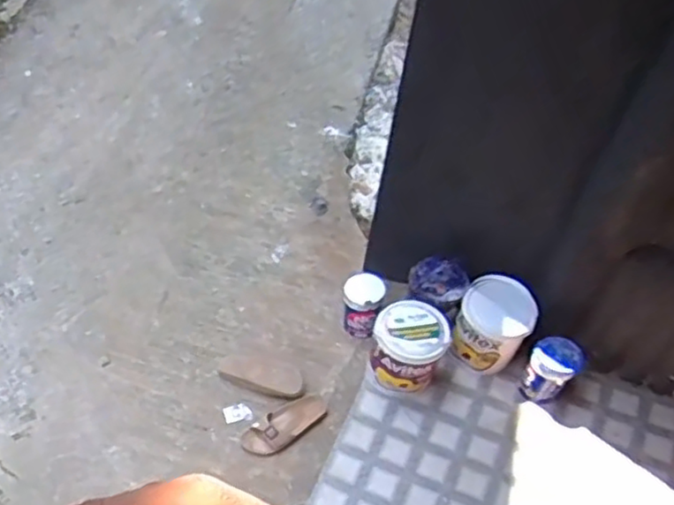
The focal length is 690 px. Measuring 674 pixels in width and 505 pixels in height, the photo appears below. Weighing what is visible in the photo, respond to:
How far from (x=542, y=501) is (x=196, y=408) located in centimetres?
93.7

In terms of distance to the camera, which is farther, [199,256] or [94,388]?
[199,256]

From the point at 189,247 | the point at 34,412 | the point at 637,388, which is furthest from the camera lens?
the point at 189,247

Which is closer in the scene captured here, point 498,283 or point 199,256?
point 498,283

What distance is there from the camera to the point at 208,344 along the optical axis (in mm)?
1962

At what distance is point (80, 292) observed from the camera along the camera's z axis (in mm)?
2043

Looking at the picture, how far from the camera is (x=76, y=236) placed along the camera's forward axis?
2.198 m

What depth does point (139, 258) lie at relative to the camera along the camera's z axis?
7.155 ft

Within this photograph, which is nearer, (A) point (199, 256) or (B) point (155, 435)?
(B) point (155, 435)

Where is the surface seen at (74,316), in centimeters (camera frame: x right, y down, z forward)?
(-79.4, 19.1, 197.6)

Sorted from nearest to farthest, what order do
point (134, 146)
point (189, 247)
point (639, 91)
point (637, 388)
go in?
point (639, 91)
point (637, 388)
point (189, 247)
point (134, 146)

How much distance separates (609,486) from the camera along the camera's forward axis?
1832 mm

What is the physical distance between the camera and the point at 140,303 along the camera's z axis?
204.6 centimetres

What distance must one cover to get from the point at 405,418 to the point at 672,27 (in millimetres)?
1041

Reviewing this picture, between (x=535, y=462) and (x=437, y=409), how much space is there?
0.933ft

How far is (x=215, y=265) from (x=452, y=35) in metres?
0.973

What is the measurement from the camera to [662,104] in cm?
142.9

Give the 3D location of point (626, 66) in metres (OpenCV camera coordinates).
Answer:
(0.501, -0.313, 1.395)

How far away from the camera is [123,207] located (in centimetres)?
236.1

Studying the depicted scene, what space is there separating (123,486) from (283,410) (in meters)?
0.470

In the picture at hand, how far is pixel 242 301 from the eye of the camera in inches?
82.42

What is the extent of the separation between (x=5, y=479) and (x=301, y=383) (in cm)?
82.4

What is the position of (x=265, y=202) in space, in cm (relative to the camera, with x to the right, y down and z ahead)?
(-26.0, -15.9, 241.8)
